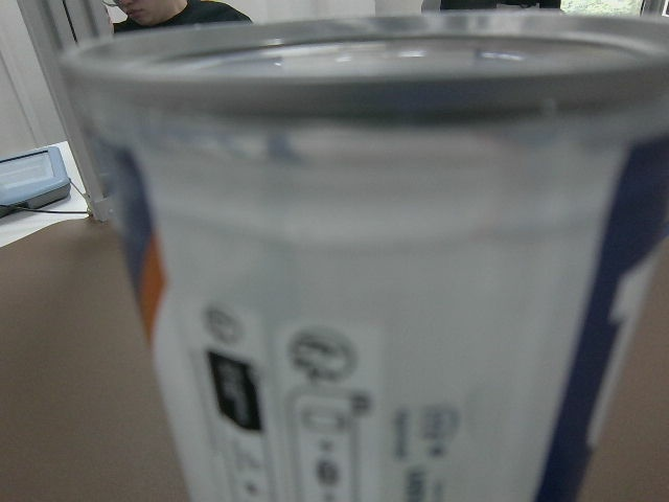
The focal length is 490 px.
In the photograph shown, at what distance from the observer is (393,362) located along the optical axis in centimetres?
10.9

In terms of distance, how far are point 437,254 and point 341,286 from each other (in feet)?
0.074

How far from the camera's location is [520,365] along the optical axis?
0.130 meters

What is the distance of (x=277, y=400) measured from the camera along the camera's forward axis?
0.374ft

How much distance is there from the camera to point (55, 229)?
48.2 centimetres

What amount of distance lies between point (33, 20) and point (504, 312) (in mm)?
449

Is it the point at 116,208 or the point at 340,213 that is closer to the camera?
the point at 340,213

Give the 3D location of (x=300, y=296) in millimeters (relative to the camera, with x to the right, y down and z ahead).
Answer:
(-7, 9, 103)

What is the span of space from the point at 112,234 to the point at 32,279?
0.269 feet

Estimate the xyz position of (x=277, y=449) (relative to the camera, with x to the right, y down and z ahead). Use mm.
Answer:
(-14, 48, 119)

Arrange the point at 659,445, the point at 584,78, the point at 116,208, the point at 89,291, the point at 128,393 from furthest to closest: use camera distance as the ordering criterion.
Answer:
the point at 116,208 → the point at 89,291 → the point at 128,393 → the point at 659,445 → the point at 584,78

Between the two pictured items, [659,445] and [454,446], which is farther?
[659,445]

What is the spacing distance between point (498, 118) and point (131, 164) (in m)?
0.090

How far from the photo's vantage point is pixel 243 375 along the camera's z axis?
0.115m

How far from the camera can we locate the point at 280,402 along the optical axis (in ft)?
0.374

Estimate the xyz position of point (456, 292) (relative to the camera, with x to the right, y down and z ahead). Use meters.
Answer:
(0.028, 0.009, 0.111)

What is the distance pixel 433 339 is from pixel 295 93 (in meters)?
0.062

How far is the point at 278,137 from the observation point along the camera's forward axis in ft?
0.334

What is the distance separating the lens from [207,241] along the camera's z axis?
4.25 inches

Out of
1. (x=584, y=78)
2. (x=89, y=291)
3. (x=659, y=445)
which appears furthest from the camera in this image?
(x=89, y=291)

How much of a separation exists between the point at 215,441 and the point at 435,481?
2.40 inches

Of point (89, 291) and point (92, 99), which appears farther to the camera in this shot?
point (89, 291)

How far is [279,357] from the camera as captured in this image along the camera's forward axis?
0.359ft
